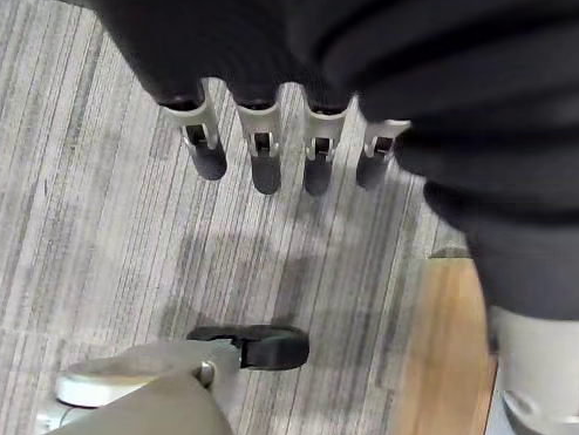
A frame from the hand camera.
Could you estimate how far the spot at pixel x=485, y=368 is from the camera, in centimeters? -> 43.1 centimeters.
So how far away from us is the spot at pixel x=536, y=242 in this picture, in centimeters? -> 7.2 centimeters.
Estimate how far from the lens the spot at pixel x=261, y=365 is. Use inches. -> 20.3 inches.
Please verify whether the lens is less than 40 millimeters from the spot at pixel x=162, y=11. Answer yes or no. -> No.
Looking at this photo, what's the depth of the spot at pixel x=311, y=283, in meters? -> 0.578 meters.
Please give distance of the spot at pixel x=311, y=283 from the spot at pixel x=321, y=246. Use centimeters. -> 6.1 centimeters.
